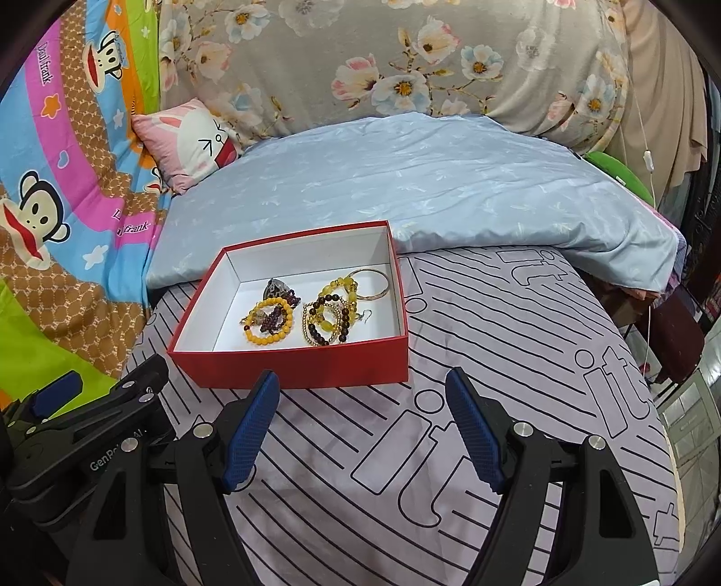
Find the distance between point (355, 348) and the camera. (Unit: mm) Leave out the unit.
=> 207
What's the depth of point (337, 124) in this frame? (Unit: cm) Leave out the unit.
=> 91.2
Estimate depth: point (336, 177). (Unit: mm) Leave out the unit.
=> 550
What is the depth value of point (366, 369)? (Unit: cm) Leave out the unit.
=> 23.0
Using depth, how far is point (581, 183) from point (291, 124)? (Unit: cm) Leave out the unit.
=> 100.8
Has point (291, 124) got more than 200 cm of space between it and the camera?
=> nope
